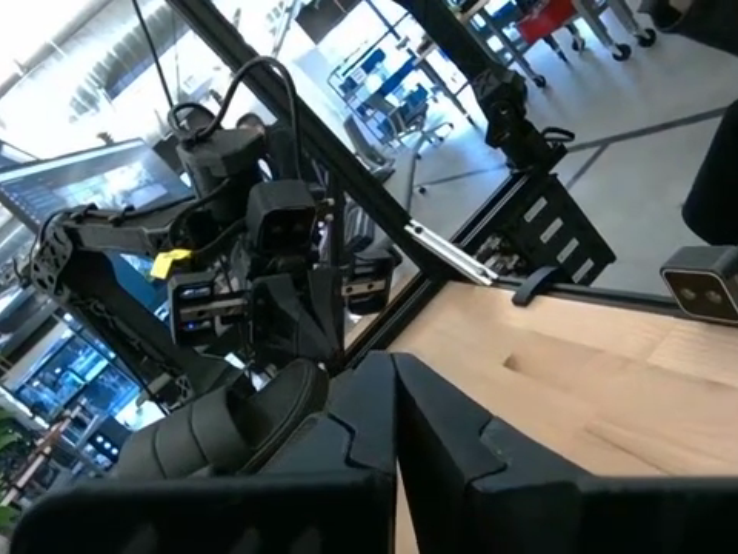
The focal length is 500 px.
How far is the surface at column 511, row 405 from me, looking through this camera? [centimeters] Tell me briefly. About 44.8 cm.
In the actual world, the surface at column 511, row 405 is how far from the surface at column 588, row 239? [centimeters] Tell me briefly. Estimated: 44.0 cm.
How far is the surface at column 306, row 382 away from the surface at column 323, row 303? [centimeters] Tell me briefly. About 6.7 cm apart.
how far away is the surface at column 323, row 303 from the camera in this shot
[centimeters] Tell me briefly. 37.4 cm, roughly.
